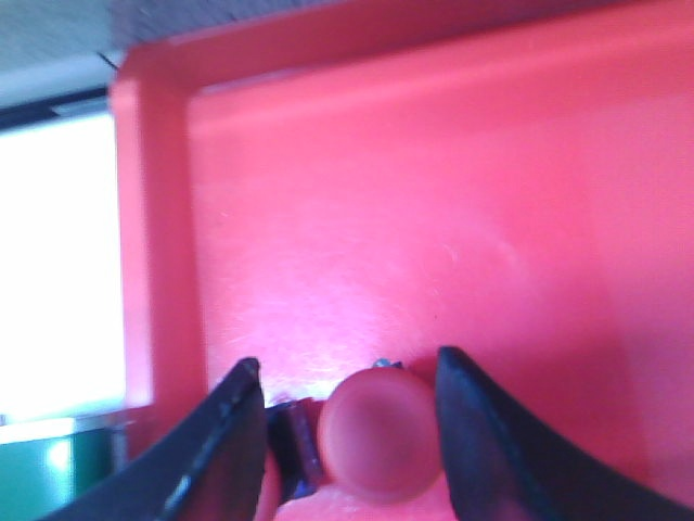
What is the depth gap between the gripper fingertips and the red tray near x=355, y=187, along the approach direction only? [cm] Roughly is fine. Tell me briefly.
Looks like 15 centimetres.

